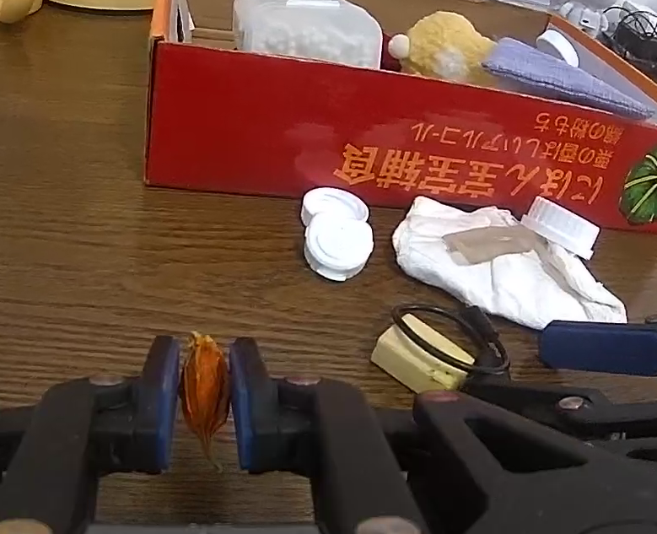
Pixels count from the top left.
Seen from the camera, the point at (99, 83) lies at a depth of 35.6 cm.
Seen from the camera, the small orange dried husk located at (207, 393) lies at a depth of 13.8 cm.
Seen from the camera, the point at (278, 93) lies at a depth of 25.6 cm.
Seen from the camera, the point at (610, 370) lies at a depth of 21.8 cm.
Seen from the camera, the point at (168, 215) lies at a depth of 26.6 cm.
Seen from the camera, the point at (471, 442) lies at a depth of 8.7 cm.
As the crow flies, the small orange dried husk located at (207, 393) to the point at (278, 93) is 15.6 cm.
